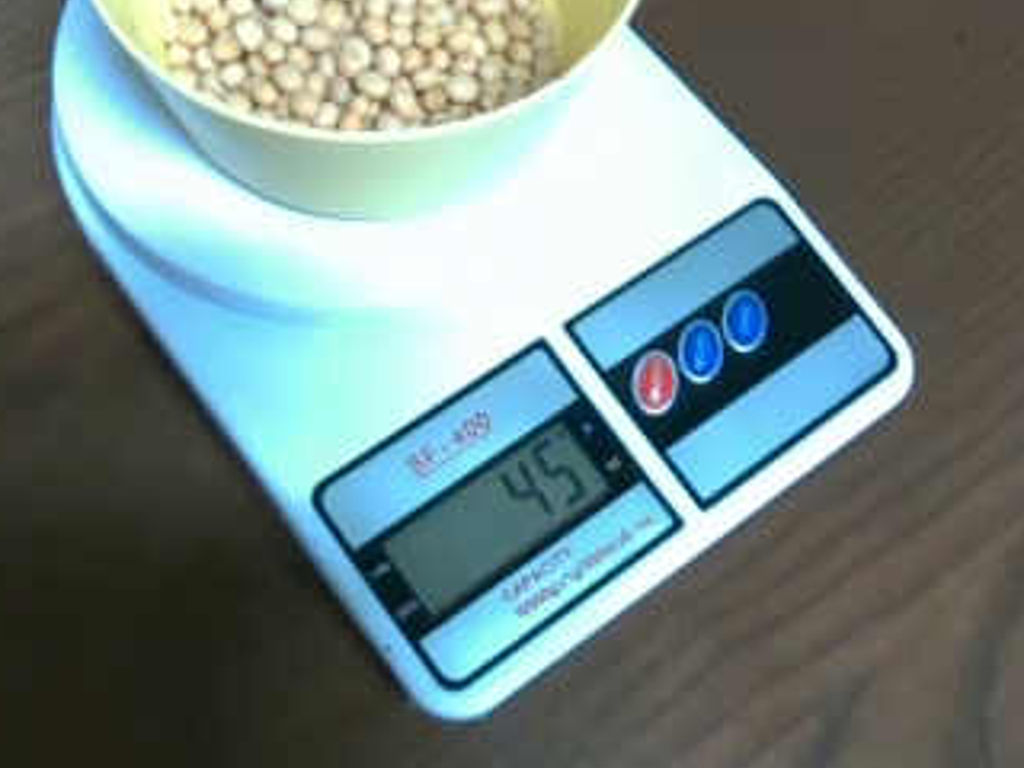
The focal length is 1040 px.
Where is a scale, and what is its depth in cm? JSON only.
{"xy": [523, 382], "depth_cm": 24.5}
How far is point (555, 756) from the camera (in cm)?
23.6
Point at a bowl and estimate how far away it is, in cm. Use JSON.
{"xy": [331, 174], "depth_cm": 20.6}
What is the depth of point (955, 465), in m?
0.265
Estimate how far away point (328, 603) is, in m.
0.246
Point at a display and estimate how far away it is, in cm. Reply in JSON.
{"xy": [539, 488], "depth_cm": 23.9}
